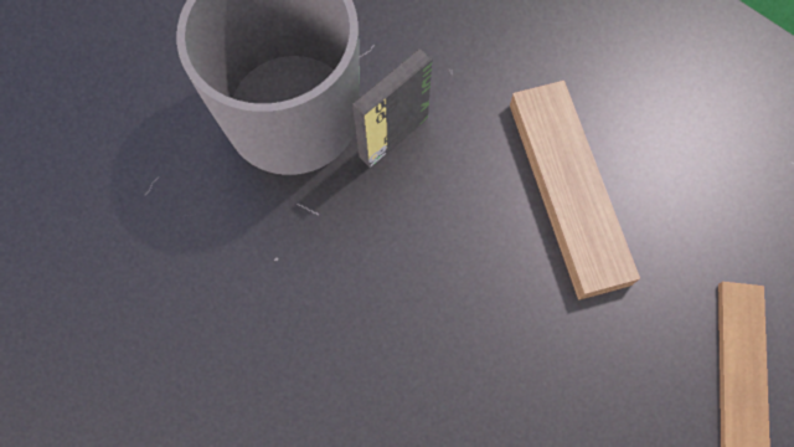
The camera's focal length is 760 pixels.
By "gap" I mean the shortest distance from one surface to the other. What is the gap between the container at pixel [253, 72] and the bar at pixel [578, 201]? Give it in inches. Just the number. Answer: 3
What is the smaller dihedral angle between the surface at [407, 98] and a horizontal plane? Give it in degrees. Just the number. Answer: 90
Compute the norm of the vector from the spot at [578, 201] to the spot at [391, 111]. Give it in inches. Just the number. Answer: 4
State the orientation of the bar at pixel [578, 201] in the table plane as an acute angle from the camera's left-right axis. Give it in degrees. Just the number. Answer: 75
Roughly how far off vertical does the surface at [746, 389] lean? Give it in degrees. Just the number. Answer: 90
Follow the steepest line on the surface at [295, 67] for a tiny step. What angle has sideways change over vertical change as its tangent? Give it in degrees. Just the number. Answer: 90
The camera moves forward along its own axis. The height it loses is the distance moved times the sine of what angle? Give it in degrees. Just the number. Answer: 71
